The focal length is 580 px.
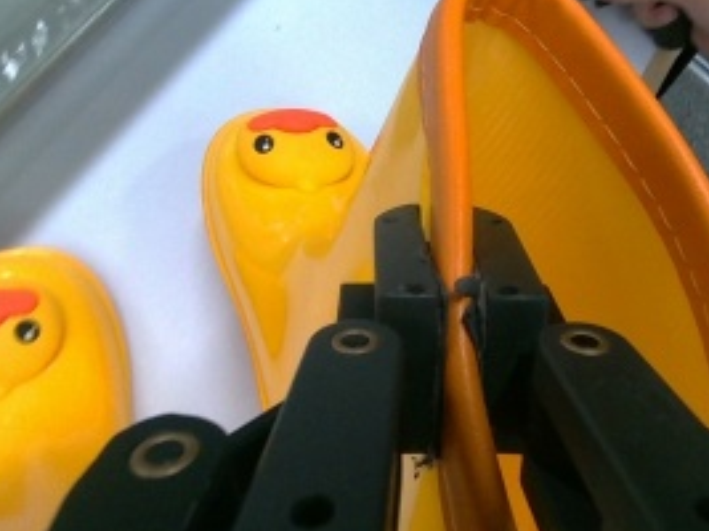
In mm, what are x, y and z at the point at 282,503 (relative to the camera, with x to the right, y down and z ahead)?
(-6, 22, 53)

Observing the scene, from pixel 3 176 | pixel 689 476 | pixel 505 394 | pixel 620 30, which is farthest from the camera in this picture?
pixel 620 30

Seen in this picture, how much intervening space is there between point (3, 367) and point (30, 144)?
12.0cm

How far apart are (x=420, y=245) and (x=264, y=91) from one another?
0.248 metres

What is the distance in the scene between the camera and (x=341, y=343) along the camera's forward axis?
79 millimetres

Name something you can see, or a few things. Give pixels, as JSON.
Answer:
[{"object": "yellow boot", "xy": [580, 211]}]

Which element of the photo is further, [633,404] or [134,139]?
[134,139]

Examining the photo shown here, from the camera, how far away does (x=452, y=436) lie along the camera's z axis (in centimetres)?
8.4

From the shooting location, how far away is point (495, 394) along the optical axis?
0.281 feet

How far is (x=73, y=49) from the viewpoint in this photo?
304 mm

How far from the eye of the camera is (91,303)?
0.850 feet

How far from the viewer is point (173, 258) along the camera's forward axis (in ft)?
0.973

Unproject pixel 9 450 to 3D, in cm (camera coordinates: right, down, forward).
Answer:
(-12.9, 6.9, 22.6)

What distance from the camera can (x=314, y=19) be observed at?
0.335 m

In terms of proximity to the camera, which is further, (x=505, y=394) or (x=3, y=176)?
(x=3, y=176)

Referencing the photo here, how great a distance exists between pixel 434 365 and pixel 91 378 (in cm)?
20.1

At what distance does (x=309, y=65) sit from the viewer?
0.330m

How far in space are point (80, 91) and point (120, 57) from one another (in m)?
0.027
